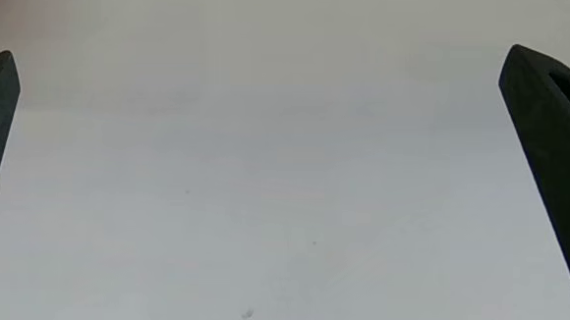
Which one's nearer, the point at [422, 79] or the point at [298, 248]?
The point at [298, 248].
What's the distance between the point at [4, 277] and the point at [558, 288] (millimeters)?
256 millimeters.
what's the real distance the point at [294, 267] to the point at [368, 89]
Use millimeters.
141 millimeters.
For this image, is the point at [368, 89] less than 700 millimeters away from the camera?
Yes.
